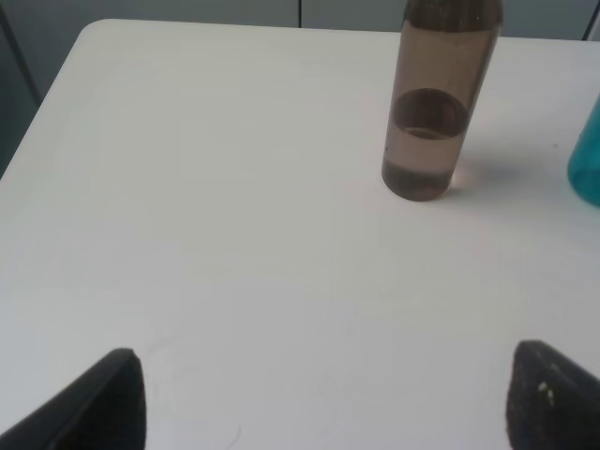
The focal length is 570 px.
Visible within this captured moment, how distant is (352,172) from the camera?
0.51 meters

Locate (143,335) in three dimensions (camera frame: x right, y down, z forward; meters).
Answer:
(-0.108, 0.078, 0.398)

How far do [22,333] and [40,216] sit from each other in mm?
108

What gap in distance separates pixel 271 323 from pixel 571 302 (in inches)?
8.88

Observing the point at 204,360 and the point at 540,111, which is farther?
the point at 540,111

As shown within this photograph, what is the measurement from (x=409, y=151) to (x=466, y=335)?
0.482 feet

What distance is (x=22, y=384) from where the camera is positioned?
37.2cm

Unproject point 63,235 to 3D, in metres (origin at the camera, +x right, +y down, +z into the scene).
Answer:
(-0.186, 0.011, 0.453)

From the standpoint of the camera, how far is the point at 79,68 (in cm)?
59.4

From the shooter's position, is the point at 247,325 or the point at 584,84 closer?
the point at 247,325

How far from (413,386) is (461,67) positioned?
0.22 metres

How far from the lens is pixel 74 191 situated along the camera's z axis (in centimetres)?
48.4

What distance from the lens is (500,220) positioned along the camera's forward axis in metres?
0.48

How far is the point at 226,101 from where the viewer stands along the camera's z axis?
571mm

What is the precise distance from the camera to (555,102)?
1.947ft

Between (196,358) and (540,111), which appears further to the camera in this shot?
(540,111)

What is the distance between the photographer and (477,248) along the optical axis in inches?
18.17

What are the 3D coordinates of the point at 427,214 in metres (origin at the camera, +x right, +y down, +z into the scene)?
(0.108, -0.007, 0.483)

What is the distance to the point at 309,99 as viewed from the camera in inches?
22.82

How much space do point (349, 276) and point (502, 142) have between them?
225 mm

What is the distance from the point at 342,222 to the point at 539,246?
160 mm
